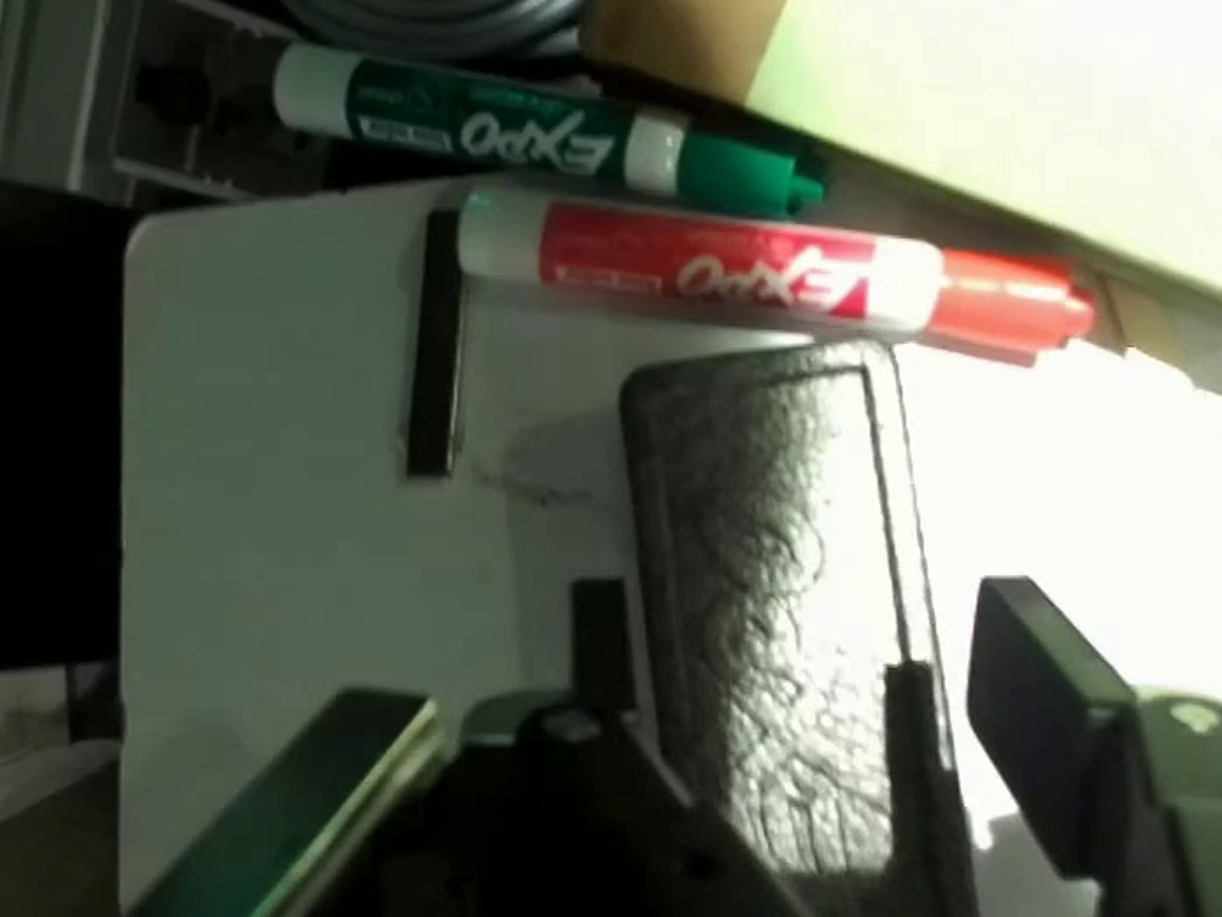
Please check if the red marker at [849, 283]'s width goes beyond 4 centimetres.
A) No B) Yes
A)

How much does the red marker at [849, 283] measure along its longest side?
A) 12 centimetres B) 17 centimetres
A)

